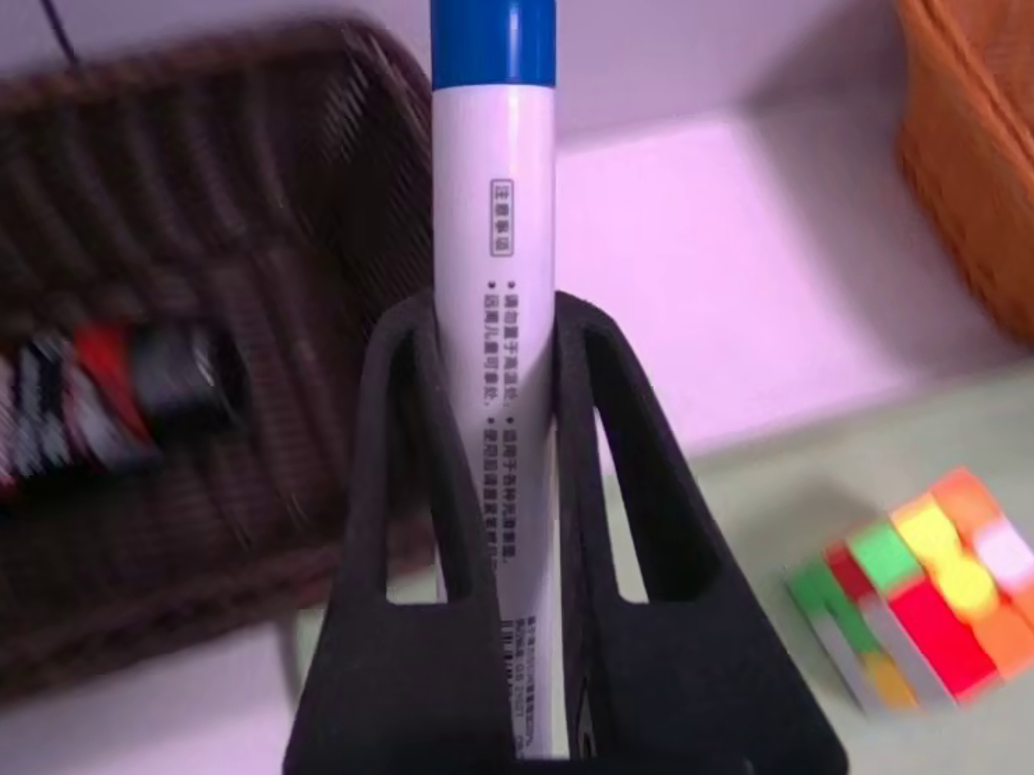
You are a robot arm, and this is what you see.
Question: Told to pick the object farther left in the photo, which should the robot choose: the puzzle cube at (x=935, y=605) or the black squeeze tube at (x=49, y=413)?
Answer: the black squeeze tube

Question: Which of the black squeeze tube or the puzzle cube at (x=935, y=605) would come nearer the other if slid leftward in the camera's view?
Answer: the puzzle cube

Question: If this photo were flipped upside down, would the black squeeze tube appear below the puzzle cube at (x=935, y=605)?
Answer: yes

